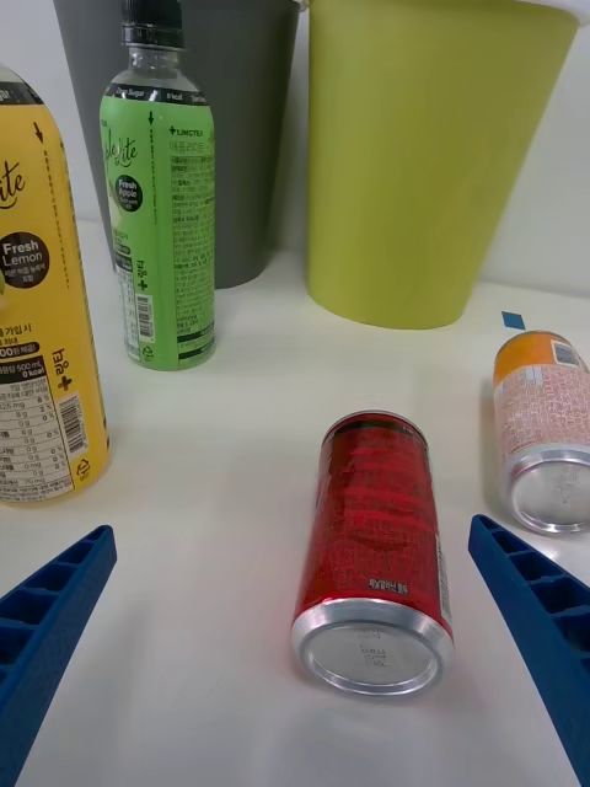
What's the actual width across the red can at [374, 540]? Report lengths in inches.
My estimate is 1.9 inches.

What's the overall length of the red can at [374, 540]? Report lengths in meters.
Somewhere around 0.110 meters.

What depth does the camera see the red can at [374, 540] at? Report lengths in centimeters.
16.2 centimeters or so.

